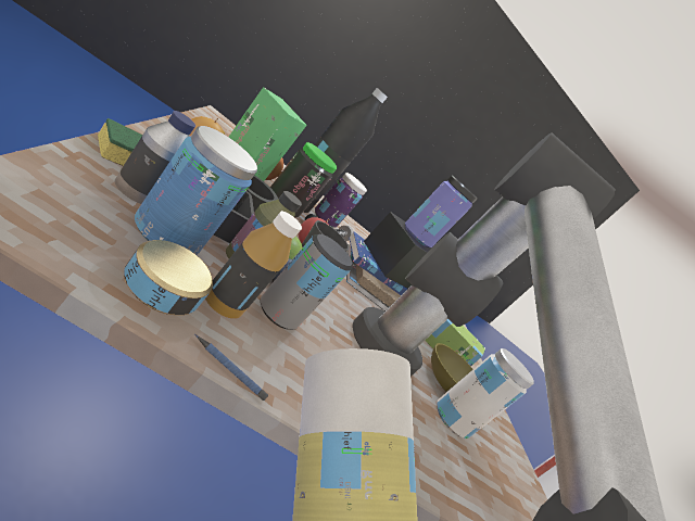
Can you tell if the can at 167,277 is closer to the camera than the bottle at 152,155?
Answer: Yes.
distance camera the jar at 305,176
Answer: About 86.3 centimeters.
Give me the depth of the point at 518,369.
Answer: About 64.2 centimeters.
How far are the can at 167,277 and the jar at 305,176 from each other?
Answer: About 48.4 centimeters.
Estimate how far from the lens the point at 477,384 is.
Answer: About 65.6 centimeters.
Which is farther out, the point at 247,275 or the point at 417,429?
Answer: The point at 417,429.
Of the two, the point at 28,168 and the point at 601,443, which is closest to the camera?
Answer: The point at 601,443.
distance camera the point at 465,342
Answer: About 87.2 centimeters.
